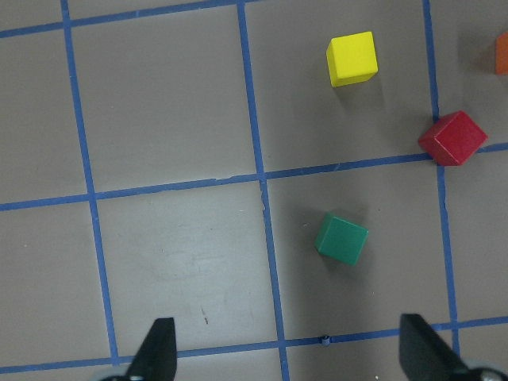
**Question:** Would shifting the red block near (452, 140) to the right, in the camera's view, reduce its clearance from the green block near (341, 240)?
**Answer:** no

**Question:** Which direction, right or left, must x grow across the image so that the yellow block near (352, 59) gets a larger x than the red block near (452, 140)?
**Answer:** left

